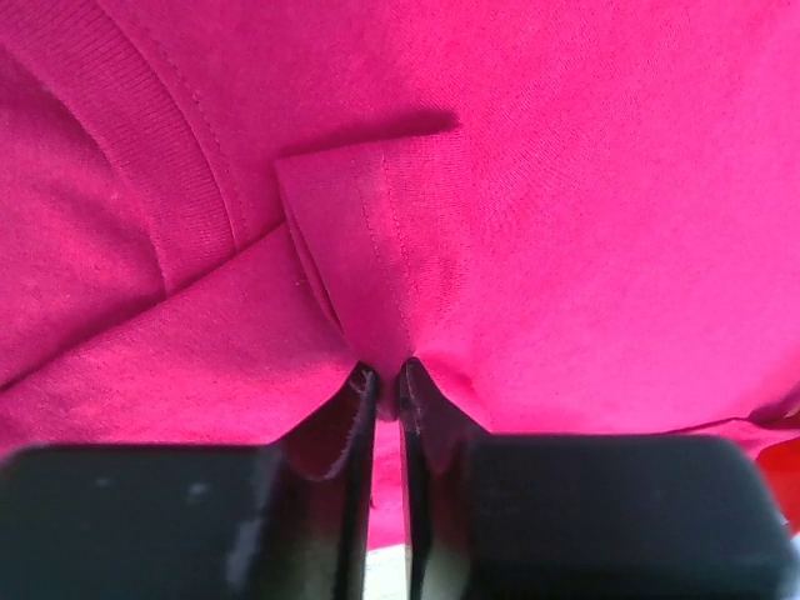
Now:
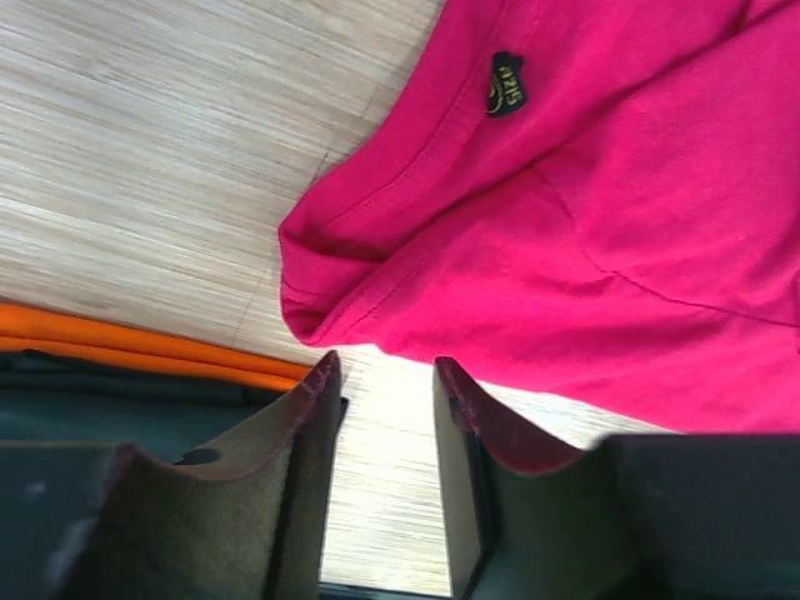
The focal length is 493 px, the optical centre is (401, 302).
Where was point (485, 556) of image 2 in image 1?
on the gripper
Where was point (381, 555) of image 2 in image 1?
out of view
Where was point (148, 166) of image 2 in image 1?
out of view
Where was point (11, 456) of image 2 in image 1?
on the gripper
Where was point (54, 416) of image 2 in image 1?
out of view
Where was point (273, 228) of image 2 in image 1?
out of view
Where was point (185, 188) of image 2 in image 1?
out of view
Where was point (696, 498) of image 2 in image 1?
on the gripper
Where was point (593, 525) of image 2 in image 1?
on the gripper
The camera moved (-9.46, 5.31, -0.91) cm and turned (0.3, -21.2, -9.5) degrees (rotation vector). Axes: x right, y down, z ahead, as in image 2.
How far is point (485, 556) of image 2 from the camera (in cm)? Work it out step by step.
Same point in image 1: it moves with the camera, so can't triangulate
Depth ~ 6.4 cm
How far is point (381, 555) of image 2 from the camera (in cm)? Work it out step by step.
Same point in image 1: out of view, so can't triangulate
Depth ~ 34.5 cm
